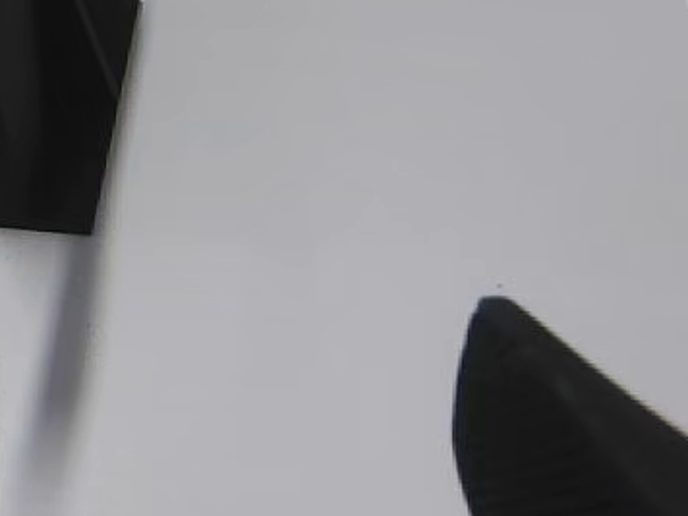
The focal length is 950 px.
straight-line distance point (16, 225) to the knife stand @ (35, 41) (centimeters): 8
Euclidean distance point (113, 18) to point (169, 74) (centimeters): 5
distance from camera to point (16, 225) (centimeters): 40
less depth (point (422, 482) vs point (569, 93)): point (422, 482)
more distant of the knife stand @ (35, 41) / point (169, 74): point (169, 74)
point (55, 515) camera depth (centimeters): 34
